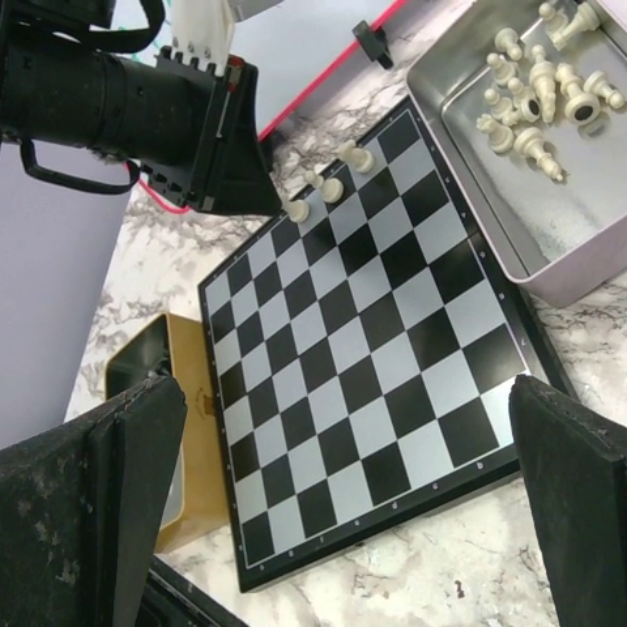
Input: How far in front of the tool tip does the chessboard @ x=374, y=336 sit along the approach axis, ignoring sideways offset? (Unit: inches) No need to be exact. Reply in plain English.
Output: In the gripper's forward direction, the gap from the tips to the chessboard @ x=374, y=336 measures 6 inches.
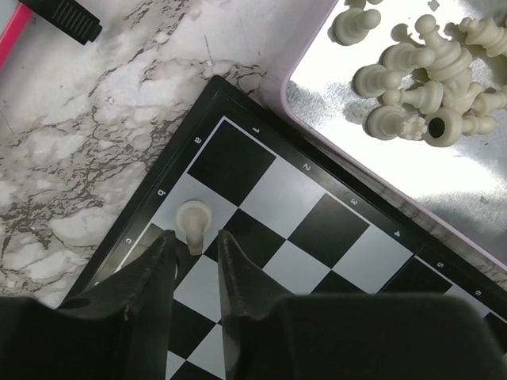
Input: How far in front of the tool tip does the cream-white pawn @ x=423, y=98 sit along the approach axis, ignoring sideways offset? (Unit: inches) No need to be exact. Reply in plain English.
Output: In the gripper's forward direction, the gap from the tips to the cream-white pawn @ x=423, y=98 measures 2 inches.
